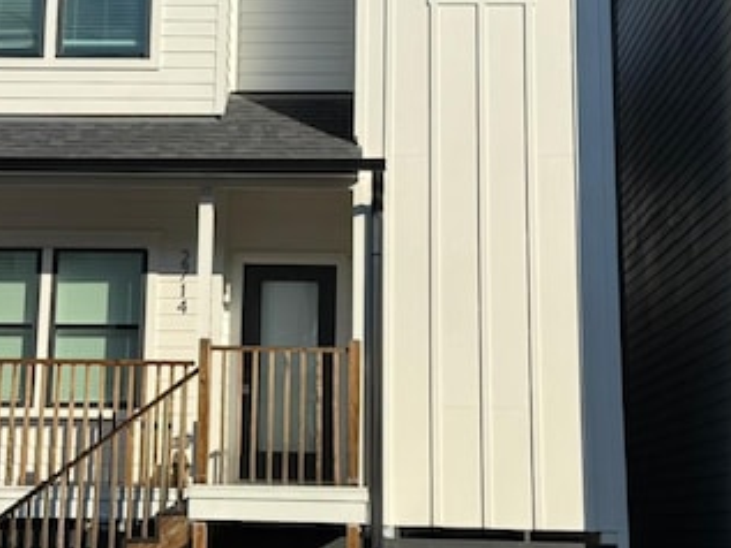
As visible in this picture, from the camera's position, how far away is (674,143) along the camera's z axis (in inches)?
524

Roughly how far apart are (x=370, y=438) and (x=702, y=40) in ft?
15.4

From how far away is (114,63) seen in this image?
12.1m

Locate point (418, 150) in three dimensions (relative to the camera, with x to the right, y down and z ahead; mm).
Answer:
(443, -1038, 11425)

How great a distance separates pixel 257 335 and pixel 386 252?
182 cm

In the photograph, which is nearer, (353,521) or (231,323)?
(353,521)

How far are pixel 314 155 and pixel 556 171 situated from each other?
2.00m

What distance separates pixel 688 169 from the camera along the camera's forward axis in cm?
1273

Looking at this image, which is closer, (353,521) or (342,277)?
(353,521)

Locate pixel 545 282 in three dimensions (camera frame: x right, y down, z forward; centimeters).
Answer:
(145, 6, 1110)

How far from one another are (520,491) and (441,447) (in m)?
0.69

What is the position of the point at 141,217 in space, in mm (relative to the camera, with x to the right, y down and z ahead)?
(-2044, -516, 12306)

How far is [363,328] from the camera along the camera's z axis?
36.6ft

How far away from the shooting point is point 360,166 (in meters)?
11.2

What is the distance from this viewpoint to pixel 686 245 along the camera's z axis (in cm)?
1284

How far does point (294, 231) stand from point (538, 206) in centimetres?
245

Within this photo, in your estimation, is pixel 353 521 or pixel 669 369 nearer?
pixel 353 521

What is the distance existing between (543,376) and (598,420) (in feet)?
1.79

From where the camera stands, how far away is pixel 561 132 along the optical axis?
11338mm

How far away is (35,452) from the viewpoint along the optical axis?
10773mm

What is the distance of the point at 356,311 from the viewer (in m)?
11.2
